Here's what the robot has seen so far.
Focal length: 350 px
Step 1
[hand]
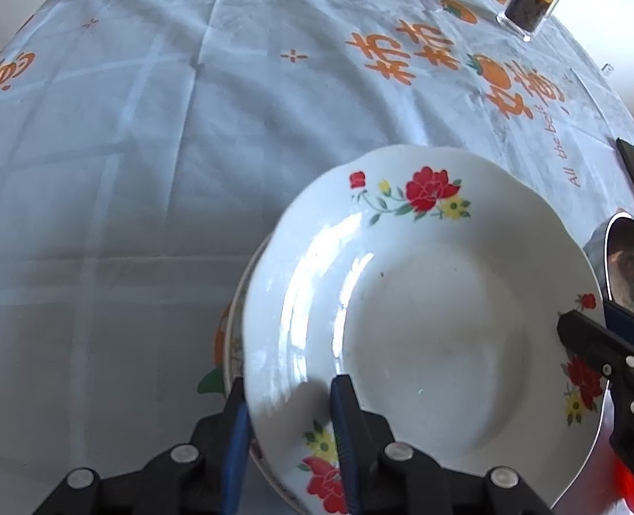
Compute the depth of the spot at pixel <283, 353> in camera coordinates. Somewhere near 11.3 centimetres.
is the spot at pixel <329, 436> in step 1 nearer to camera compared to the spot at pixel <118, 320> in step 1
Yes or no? yes
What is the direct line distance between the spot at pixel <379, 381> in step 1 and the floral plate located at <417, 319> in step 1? Around 3.3 centimetres, point to point.
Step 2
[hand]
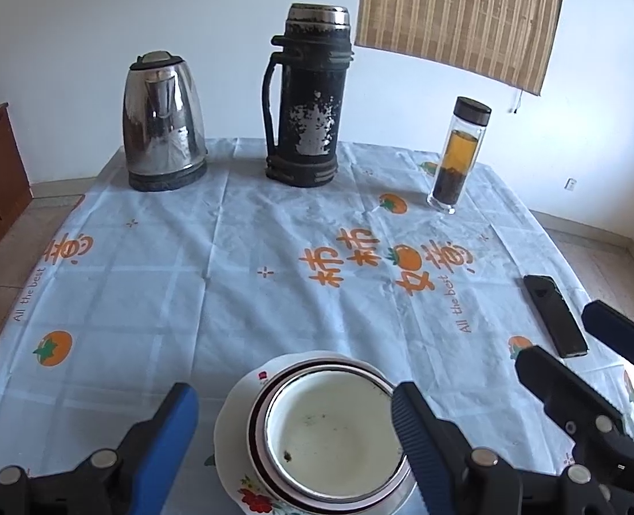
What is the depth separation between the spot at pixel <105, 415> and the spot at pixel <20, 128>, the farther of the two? I'd say 130.1 centimetres.
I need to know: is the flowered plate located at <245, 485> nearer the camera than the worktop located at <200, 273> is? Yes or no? yes
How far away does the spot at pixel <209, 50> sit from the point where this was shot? Roughly 153.1 centimetres from the viewpoint.
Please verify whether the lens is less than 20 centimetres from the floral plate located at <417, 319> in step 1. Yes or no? yes
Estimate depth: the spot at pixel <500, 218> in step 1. It's roughly 15.8 centimetres from the lens.
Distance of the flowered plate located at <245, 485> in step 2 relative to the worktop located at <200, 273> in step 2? About 28.8 centimetres, straight-line.
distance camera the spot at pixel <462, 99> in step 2 Depth: 52.4 centimetres.
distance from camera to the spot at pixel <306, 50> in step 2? Its depth is about 47.6 centimetres.
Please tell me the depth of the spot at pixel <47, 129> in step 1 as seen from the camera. Roughly 20.3 centimetres.
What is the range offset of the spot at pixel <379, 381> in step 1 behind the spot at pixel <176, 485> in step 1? Looks like 7.8 centimetres.
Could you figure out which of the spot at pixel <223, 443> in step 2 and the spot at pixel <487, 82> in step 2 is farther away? The spot at pixel <487, 82> in step 2 lies farther out.
